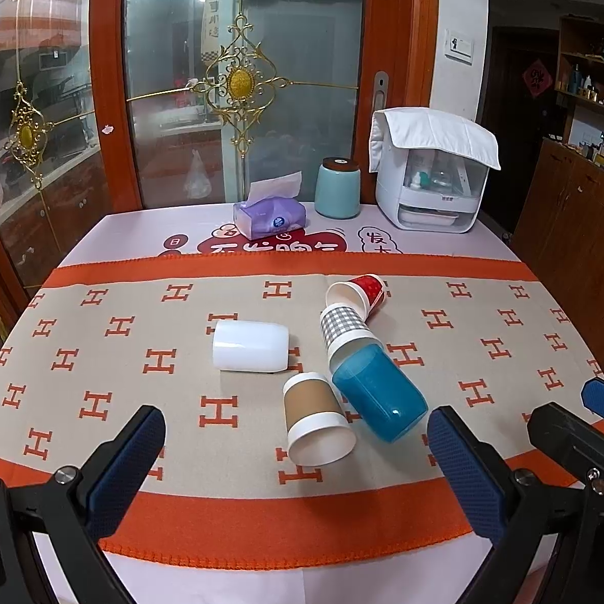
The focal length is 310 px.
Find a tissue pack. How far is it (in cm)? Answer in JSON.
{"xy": [276, 215], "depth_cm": 63.9}
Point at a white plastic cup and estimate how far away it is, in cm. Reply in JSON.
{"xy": [245, 346], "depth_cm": 37.2}
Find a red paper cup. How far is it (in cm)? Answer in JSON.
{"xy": [364, 293], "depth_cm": 43.1}
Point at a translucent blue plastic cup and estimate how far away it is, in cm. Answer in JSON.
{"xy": [384, 396], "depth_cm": 32.2}
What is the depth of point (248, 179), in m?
0.807
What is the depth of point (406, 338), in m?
0.453
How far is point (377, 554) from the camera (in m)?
0.239
